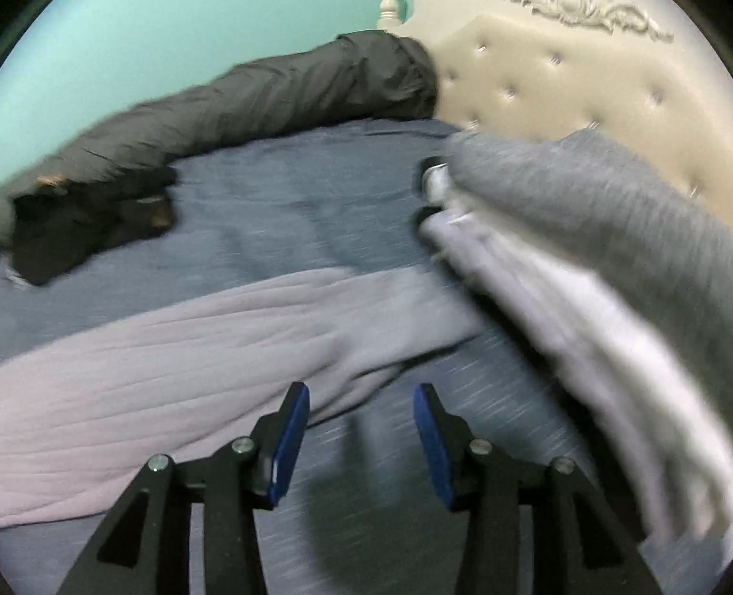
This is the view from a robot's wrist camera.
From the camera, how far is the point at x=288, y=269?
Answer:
I'd say 10.8 in.
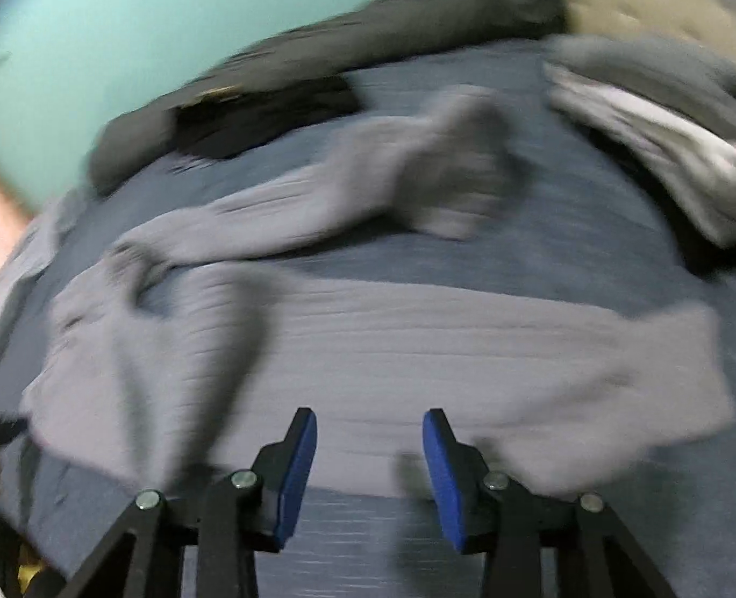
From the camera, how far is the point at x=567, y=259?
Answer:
I'd say 8.5 in.
